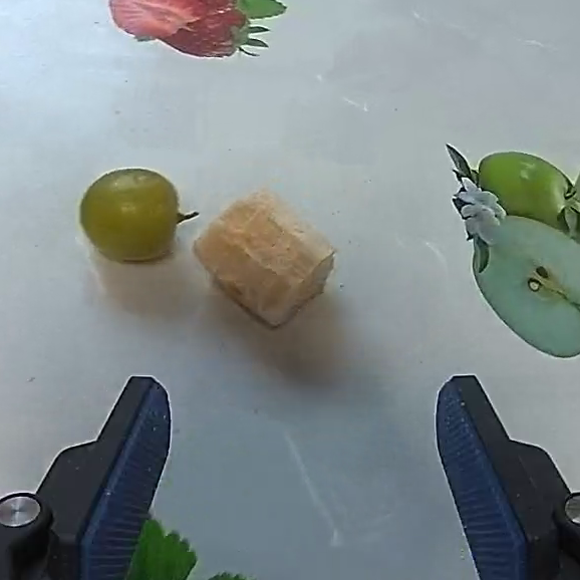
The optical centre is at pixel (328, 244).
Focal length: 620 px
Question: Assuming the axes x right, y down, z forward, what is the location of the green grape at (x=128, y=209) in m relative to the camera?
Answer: [-0.045, -0.006, 0.160]

